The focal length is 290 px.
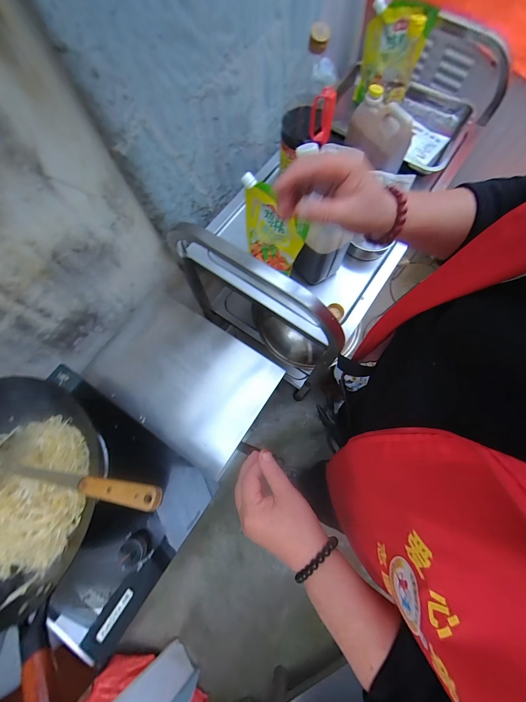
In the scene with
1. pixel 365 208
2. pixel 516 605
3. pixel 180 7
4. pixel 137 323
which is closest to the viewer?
pixel 516 605

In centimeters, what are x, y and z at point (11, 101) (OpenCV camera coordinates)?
(-34.0, -33.9, 38.2)

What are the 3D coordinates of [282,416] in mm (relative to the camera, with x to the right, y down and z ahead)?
(87, 282, 1269)

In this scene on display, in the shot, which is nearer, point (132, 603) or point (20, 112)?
point (20, 112)

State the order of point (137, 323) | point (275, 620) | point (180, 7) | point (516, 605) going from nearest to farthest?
point (516, 605)
point (180, 7)
point (137, 323)
point (275, 620)

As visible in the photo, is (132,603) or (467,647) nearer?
(467,647)

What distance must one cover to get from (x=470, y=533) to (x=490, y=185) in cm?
37.4

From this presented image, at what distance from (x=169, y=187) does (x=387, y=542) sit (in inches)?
28.26

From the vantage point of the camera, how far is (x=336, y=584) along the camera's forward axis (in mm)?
277

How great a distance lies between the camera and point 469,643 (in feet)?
0.482

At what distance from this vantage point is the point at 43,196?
0.479 m

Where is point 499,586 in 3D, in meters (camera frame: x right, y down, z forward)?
(0.115, 0.114, 0.141)

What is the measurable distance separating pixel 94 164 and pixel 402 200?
0.527 metres

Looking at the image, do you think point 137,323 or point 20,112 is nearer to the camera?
point 20,112

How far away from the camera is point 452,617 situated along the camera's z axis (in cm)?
15.8

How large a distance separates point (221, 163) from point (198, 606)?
147.4 centimetres

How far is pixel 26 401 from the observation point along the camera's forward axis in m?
0.482

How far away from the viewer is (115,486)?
15.18 inches

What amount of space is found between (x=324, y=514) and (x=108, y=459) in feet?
2.319

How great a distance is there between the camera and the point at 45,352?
0.665 meters

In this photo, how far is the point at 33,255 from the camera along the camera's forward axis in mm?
521

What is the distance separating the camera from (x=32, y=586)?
428 millimetres

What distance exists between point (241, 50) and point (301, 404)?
1.130 metres
